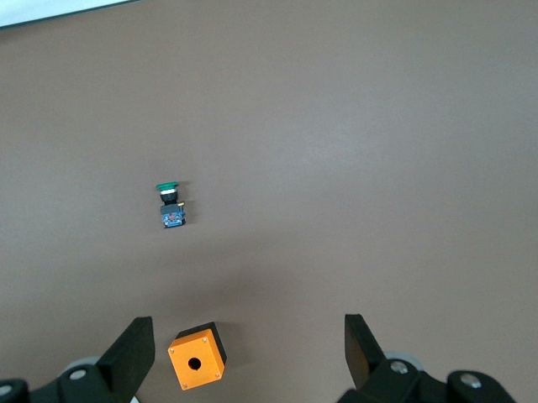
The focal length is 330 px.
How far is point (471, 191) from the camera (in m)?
0.58
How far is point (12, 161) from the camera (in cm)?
59.3
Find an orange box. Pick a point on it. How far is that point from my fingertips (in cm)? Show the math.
Where the fingertips would meet: at (249, 321), depth ≈ 16.4 cm
Orange box: at (197, 353), depth ≈ 54.1 cm
Forward = object depth - fingertip depth = 54.1 - 16.4 = 37.7 cm
Right of the fingertips ≈ -11.3 cm
Down from the fingertips ≈ 19.2 cm
Total distance = sqrt(forward^2 + right^2 + down^2) = sqrt(37.7^2 + (-11.3)^2 + 19.2^2) = 43.8 cm
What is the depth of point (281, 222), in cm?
59.0
